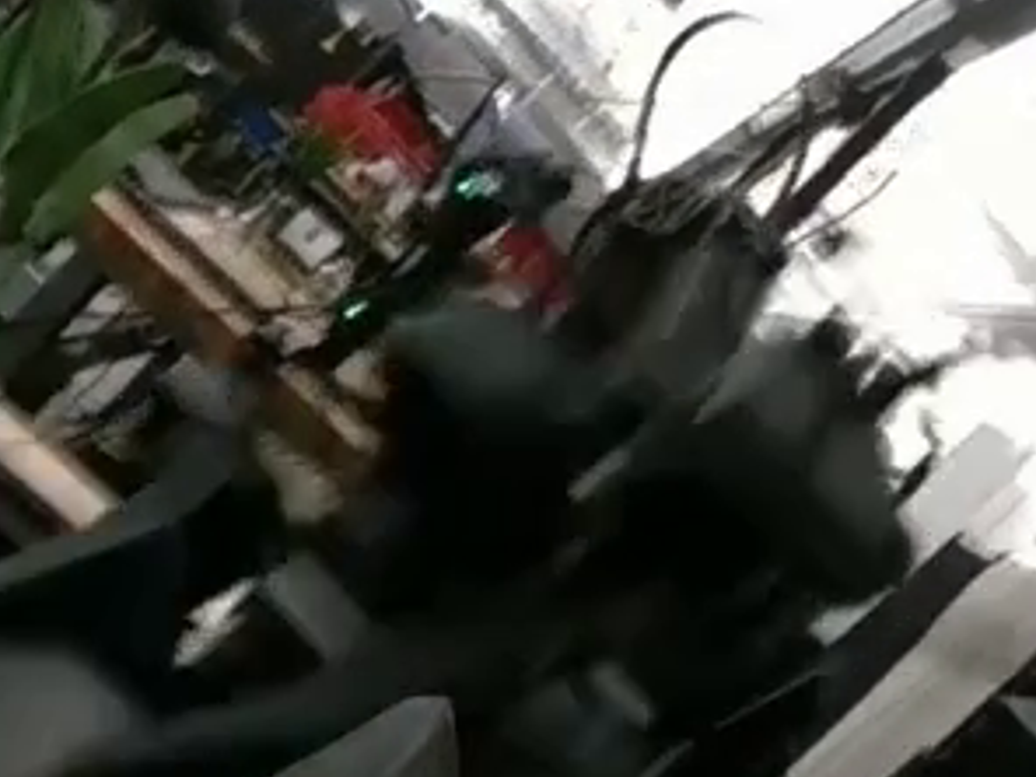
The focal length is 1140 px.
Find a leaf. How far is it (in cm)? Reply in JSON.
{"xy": [159, 117], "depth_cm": 40.7}
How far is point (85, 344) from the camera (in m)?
2.121
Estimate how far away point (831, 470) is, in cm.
30.6
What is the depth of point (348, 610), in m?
0.290
